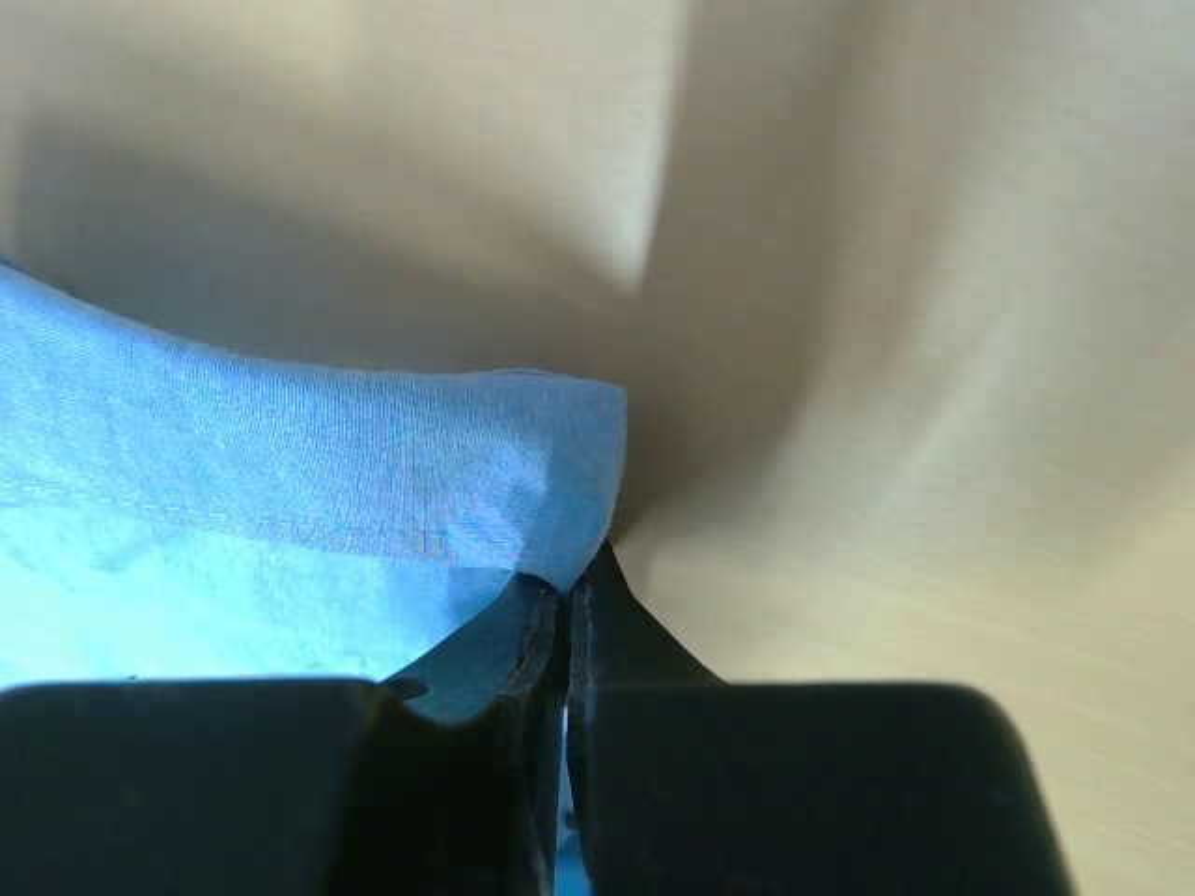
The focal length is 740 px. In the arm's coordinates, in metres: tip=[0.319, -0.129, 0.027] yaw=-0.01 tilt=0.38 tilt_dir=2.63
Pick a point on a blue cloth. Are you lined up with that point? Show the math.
Blue cloth: pixel (217, 514)
Going straight down, the gripper lands at: (582, 535)
Error right in the image ≈ -0.058 m
Error up in the image ≈ 0.017 m
Image right, in the arm's axes = (cos(yaw), sin(yaw)) = (cos(-0.01), sin(-0.01)) = (1.000, -0.010)
Image up, in the arm's axes = (-sin(yaw), cos(yaw)) = (0.010, 1.000)
Move = error right · image right + error up · image up = -0.058 · (1.000, -0.010) + 0.017 · (0.010, 1.000) = (-0.058, 0.018) m
Target = tip + move = (0.319, -0.129) + (-0.058, 0.018) = (0.261, -0.111) m
Length of the move = √((-0.058)² + 0.018²) = 0.061 m
Lined up (within 0.02 m)? 0.061 ≥ 0.02, so no
